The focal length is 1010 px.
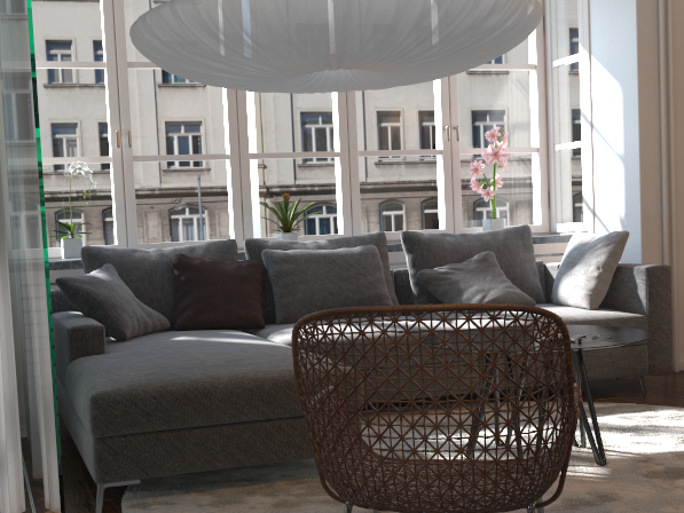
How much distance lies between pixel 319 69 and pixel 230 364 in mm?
1085

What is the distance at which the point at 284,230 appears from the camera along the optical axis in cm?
591

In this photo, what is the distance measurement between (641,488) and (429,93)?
175 ft

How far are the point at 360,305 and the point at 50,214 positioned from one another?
57.1 m

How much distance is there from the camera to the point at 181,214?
5927 cm

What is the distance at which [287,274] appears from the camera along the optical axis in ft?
17.3

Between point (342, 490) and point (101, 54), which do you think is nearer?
point (342, 490)

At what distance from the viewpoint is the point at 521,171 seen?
2154 inches

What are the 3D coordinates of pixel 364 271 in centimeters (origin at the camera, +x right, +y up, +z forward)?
(12, -8, 540)

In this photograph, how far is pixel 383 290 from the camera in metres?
5.39

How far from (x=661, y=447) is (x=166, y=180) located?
187 feet

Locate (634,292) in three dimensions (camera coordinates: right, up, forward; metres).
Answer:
(1.50, -0.19, 5.27)

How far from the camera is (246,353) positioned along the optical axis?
390 centimetres

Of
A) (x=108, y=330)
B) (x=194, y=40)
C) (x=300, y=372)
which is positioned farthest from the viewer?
(x=108, y=330)

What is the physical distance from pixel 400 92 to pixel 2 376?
5364 cm

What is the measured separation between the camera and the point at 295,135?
56486mm

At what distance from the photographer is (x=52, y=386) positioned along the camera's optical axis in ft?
6.48

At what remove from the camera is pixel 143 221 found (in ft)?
195

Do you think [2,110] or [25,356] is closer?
[25,356]

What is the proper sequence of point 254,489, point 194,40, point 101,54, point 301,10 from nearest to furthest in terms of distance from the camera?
point 301,10, point 194,40, point 254,489, point 101,54

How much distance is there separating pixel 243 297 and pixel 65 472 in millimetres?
1489

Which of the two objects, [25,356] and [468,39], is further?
[468,39]

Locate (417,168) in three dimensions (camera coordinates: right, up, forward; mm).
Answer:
(4073, 4720, 55495)
